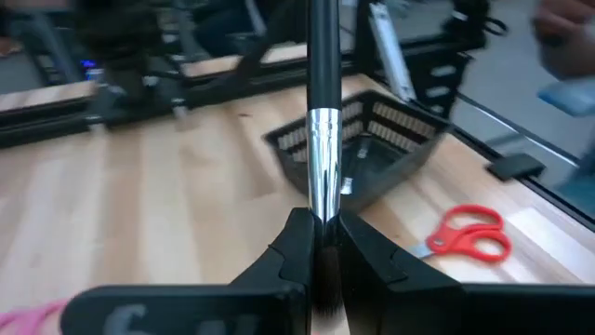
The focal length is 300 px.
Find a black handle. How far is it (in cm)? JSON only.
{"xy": [323, 18], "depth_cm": 9.7}
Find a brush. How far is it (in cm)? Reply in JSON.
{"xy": [323, 117], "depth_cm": 9.4}
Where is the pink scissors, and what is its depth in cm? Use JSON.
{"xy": [451, 240], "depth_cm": 24.8}
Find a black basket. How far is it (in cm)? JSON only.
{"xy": [393, 131], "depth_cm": 34.5}
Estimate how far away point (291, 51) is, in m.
0.56
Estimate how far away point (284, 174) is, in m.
0.31
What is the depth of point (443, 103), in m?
0.62
